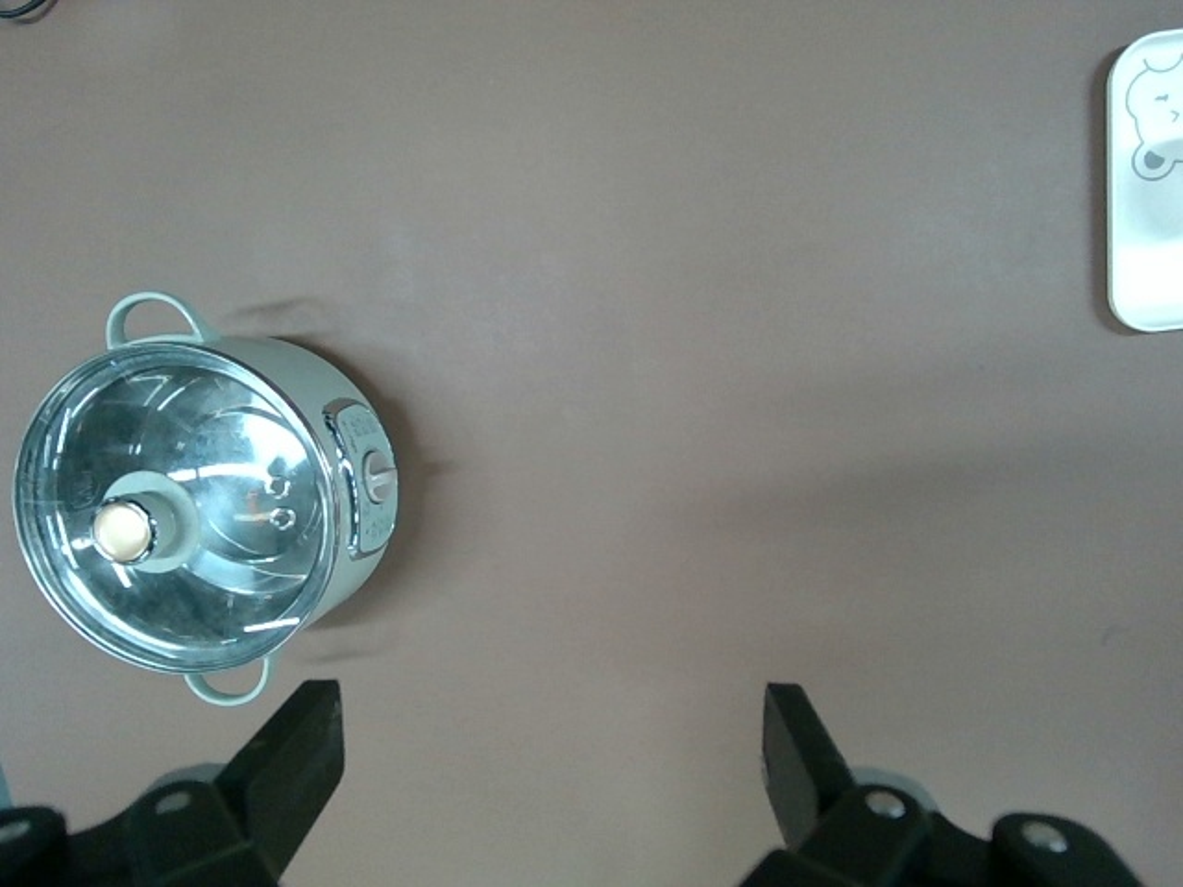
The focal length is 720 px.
**Give the depth of the pot seen at (228, 546) relative to the camera.
Options: 58.1 cm | 330.6 cm | 103.7 cm | 185.1 cm**
58.1 cm

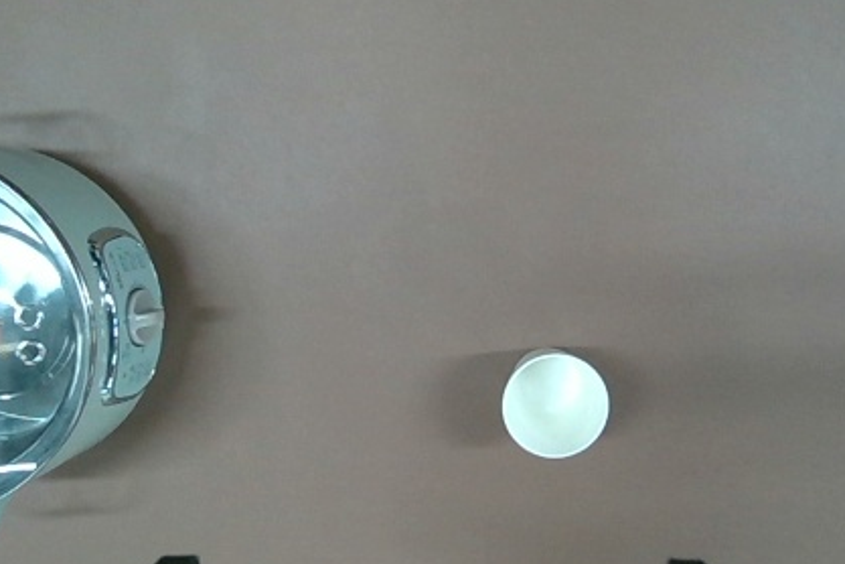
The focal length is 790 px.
**Give the depth of the cup seen at (554, 396) relative to the camera.
Options: 37.8 cm | 58.4 cm**
58.4 cm

